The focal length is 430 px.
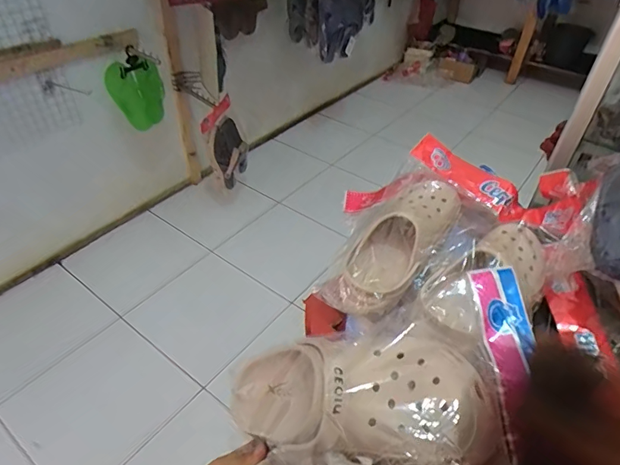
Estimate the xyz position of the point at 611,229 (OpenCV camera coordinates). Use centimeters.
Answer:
(33.0, -0.4, 46.9)

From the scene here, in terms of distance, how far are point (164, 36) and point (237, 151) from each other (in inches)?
18.60

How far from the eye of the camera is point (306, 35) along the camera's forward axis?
1968mm

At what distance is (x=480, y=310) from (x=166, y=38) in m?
1.545

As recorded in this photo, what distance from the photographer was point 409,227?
54.3 centimetres

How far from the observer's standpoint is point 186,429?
122.4 cm

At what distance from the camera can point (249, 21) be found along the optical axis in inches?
66.85

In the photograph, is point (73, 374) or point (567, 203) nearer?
point (567, 203)

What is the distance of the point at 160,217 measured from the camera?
1.872m

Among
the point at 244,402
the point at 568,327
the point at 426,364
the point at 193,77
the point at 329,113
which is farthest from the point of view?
the point at 329,113

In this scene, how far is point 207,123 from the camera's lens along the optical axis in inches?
60.71

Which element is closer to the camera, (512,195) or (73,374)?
(512,195)

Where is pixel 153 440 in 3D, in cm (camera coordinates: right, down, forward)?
(-43.9, 58.2, 120.2)

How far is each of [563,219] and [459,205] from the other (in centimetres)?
13.6

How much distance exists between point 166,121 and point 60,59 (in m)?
0.399

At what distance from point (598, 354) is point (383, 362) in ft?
1.054

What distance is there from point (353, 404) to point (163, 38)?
1.557m

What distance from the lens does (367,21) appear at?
6.897ft

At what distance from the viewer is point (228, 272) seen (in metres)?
1.578

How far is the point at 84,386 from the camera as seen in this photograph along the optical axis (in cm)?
140.3

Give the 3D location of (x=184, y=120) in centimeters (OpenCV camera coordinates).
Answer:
(-50.8, -45.5, 174.4)

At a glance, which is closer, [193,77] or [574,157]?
[574,157]

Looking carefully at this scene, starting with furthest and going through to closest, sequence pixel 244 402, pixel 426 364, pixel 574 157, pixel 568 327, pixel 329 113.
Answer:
pixel 329 113, pixel 574 157, pixel 568 327, pixel 244 402, pixel 426 364
